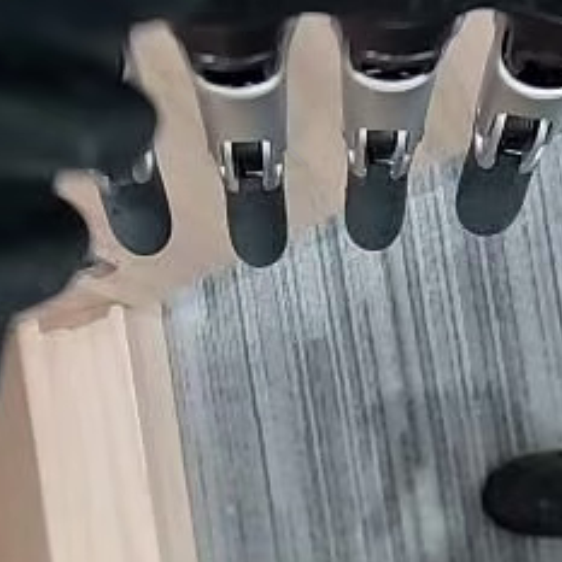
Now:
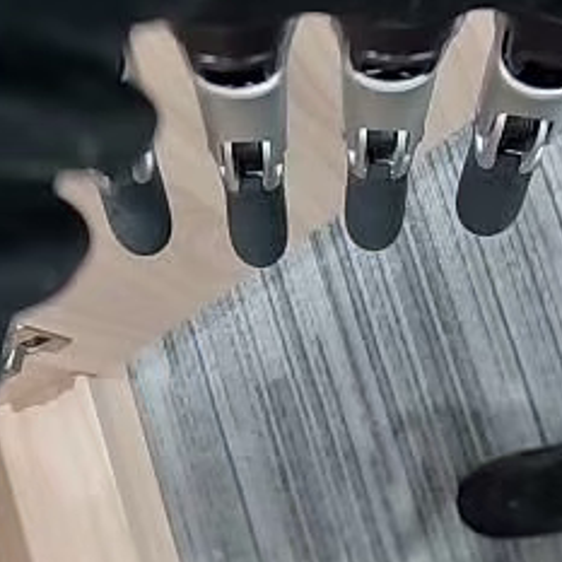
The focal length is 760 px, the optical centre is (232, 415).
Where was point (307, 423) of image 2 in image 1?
[341, 389]
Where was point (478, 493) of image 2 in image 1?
[507, 486]
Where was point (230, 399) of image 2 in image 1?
[264, 353]
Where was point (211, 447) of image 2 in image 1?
[238, 400]
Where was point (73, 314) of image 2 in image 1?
hidden
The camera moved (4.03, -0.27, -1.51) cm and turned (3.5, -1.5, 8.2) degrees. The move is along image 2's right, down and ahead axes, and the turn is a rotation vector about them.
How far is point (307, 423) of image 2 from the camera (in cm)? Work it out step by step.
In image 1: (341, 389)
Lens distortion: small
With the camera's turn undone = (341, 389) rotated by (-3.5, 1.5, -8.2) degrees = (360, 419)
Disparity in x = 360 − 307 = 53 px
Pixels from centre = 360 − 232 = 128 px
Depth = (focal length × move right − pixels from centre × move ahead) / disparity = (760 × 4.03 − 128 × (-1.51)) / 53 = (3062.8 − (-193.28)) / 53 = 3256.08 / 53 = 61.4 cm
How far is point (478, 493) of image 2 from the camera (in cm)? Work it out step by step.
In image 1: (507, 486)
Lens distortion: small
With the camera's turn undone = (507, 486) rotated by (-3.5, 1.5, -8.2) degrees = (542, 492)
Disparity in x = 542 − 478 = 64 px
Pixels from centre = 542 − 232 = 310 px
Depth = (focal length × move right − pixels from centre × move ahead) / disparity = (760 × 4.03 − 310 × (-1.51)) / 64 = (3062.8 − (-468.1)) / 64 = 3530.9 / 64 = 55.2 cm
